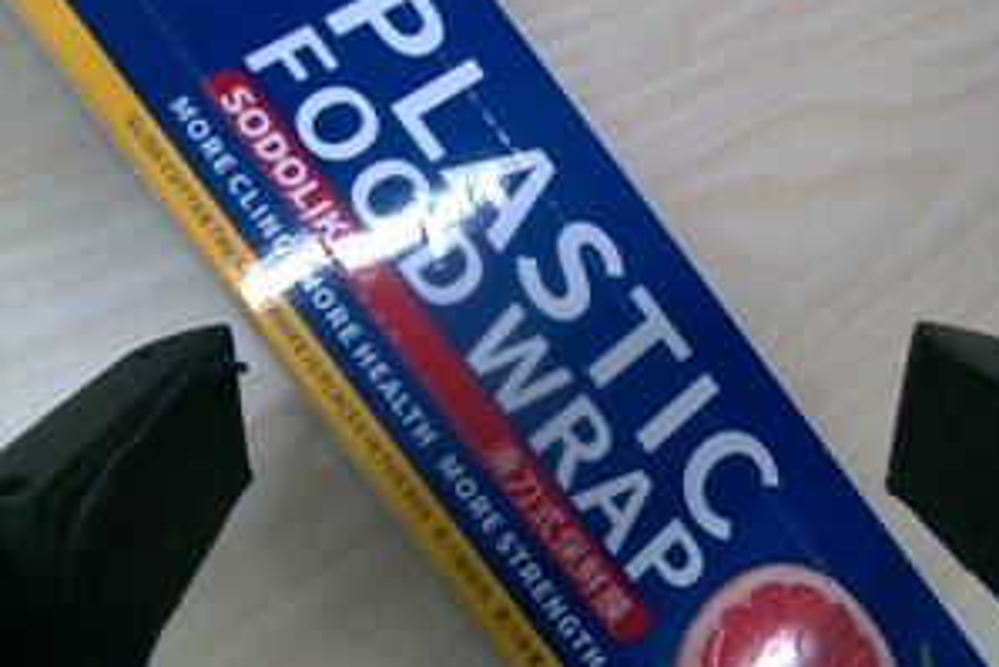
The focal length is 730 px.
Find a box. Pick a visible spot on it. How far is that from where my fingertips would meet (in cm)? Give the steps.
Where the fingertips would meet: pixel (558, 357), depth ≈ 11.4 cm
Box: pixel (320, 92), depth ≈ 8.8 cm
Ahead = object depth − fingertip depth = 8.8 − 11.4 = -2.6 cm
Right of the fingertips ≈ -3.1 cm
Down from the fingertips ≈ -3.4 cm
Total distance = √(ahead² + right² + down²) = √((-2.6)² + (-3.1)² + (-3.4)²) = 5.3 cm
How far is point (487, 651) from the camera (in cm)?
13.4
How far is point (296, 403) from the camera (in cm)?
13.2
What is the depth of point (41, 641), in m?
0.059
